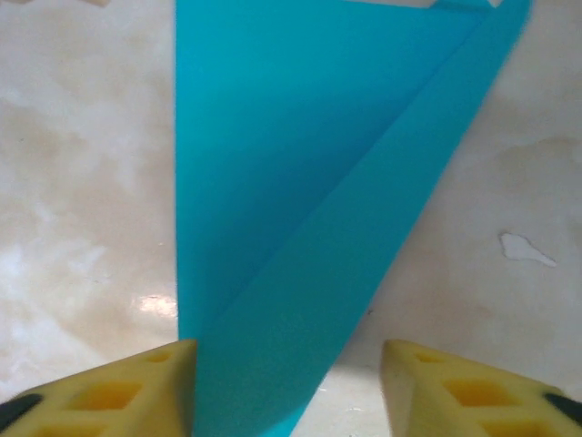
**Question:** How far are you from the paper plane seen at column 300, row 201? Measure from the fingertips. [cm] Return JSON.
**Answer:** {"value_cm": 4.2}

